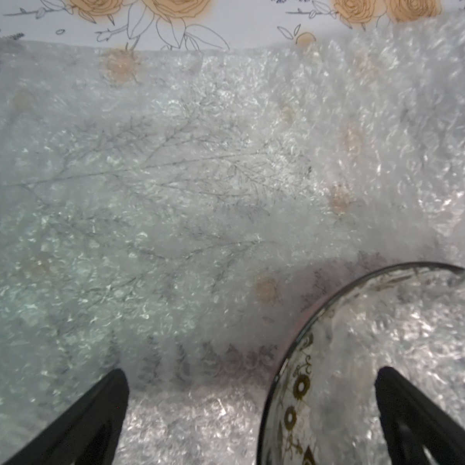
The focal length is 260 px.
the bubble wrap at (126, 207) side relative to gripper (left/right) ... left
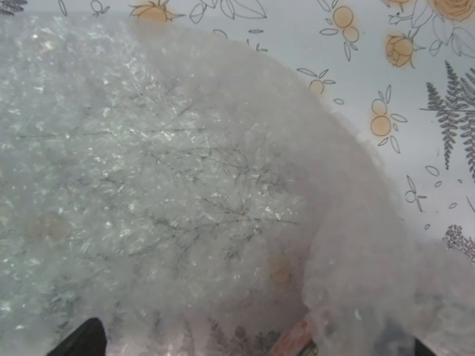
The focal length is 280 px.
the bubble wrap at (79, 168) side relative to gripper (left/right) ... left
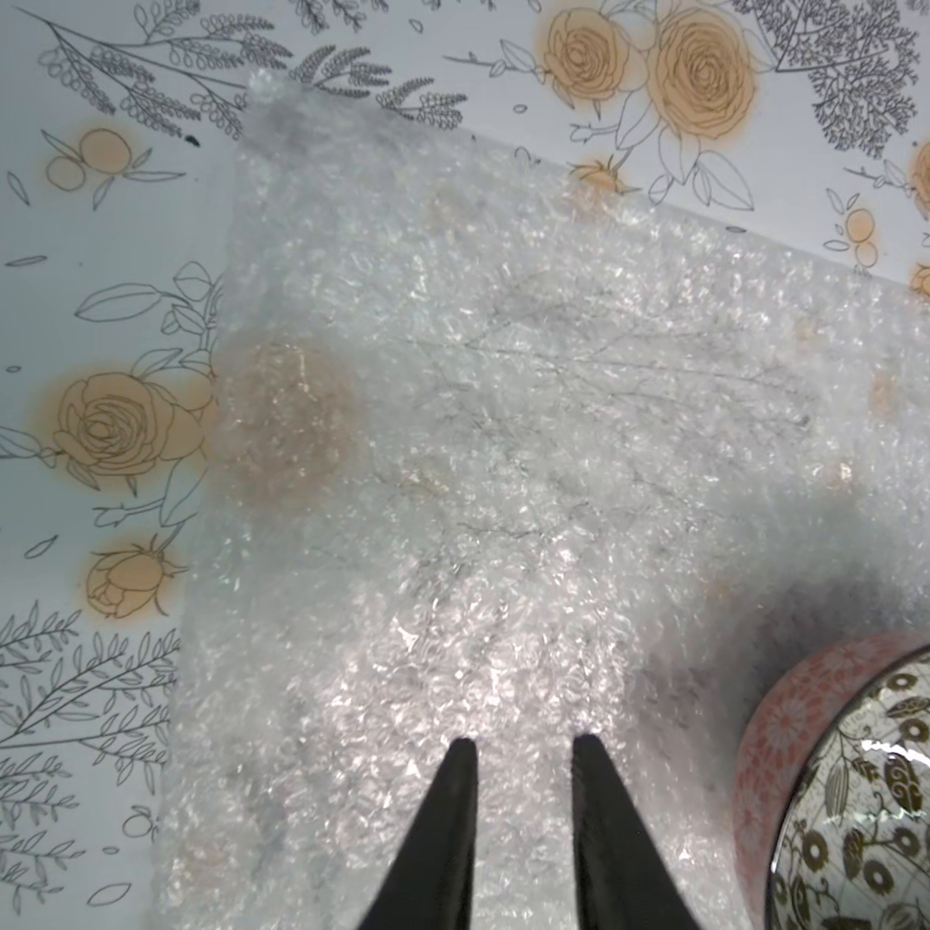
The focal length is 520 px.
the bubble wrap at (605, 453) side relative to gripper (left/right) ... right
